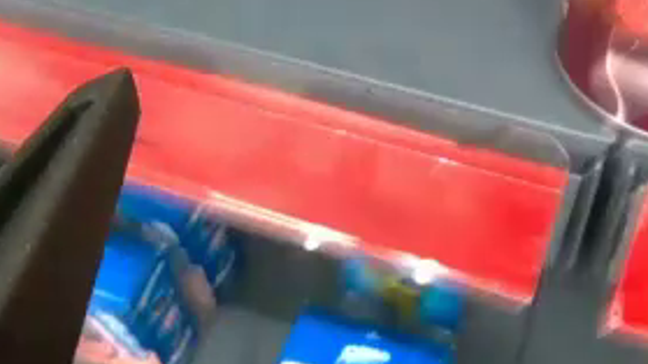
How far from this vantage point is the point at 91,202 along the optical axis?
0.10 metres

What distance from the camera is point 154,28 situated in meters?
0.22

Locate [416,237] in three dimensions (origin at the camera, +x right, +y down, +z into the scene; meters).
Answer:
(0.026, 0.015, 0.209)

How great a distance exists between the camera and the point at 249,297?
0.62m

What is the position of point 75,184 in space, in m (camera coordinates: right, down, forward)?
(-0.031, 0.000, 0.099)

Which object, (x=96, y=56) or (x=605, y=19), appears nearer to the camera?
(x=605, y=19)

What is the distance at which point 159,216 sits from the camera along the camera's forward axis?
0.52 m

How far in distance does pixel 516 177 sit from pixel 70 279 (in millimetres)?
123

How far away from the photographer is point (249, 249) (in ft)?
2.08

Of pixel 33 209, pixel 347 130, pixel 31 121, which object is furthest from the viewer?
pixel 31 121

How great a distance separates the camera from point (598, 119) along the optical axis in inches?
7.45

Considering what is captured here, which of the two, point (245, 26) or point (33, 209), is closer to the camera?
point (33, 209)

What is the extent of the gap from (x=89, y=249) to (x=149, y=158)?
0.432 feet

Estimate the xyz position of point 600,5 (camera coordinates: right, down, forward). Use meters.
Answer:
(0.064, -0.041, 0.170)

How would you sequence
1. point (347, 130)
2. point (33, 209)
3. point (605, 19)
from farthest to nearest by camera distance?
1. point (347, 130)
2. point (605, 19)
3. point (33, 209)

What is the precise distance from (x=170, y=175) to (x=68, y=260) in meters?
0.14

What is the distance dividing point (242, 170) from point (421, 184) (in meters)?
0.05

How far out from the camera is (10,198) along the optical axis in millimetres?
94

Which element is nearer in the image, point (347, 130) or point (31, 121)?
point (347, 130)

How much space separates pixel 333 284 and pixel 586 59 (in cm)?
44.9

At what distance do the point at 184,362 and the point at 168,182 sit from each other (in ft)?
1.22

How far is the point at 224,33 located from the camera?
0.710 feet

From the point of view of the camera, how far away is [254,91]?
0.21 meters
